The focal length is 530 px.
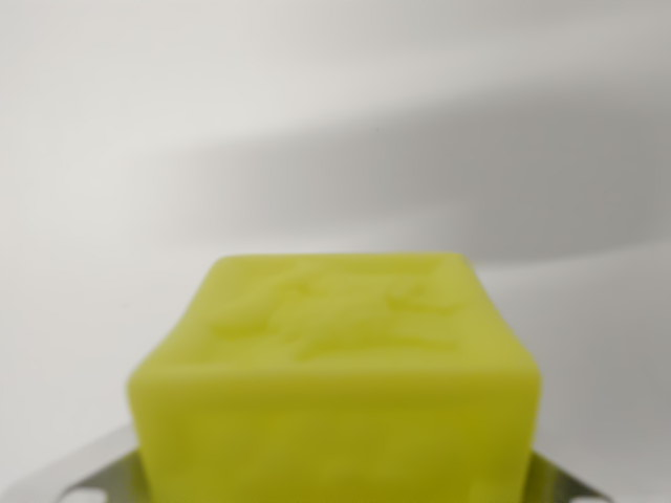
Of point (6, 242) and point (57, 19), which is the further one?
point (6, 242)

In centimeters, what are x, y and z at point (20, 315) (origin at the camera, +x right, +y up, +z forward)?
(-14.5, -2.8, 24.0)

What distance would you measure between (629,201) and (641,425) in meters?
0.107

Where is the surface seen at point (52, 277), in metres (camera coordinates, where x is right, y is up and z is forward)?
(-0.128, -0.011, 0.235)

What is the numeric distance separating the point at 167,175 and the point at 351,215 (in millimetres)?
79

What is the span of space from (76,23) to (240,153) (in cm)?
7.8

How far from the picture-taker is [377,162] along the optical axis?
21.8 centimetres

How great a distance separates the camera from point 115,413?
9.93 inches

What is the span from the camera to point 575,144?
0.214 metres

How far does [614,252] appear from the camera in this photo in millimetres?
226

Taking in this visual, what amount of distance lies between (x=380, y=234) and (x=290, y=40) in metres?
0.085

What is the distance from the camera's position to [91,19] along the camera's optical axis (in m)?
0.205

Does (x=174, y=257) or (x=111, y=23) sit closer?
(x=111, y=23)

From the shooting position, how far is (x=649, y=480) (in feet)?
0.835

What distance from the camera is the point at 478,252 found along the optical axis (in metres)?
0.228

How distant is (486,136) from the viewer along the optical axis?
0.215 m

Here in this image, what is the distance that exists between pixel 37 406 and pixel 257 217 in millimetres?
141

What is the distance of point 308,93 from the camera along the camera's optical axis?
21.1 cm

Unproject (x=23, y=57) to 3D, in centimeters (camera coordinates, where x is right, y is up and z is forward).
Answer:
(-12.6, 7.7, 21.0)

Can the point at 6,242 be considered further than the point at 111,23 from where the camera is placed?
Yes

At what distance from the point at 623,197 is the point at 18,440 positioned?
297 millimetres
